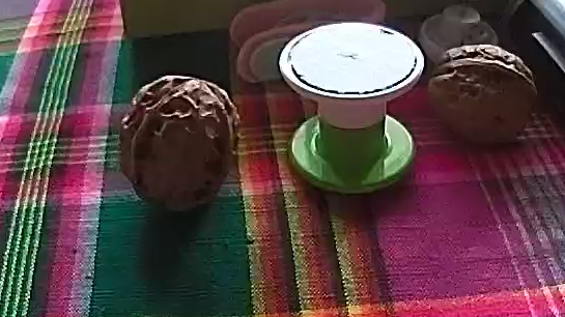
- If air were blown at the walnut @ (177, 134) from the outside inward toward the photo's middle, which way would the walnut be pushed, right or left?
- right
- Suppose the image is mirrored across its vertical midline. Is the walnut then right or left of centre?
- right
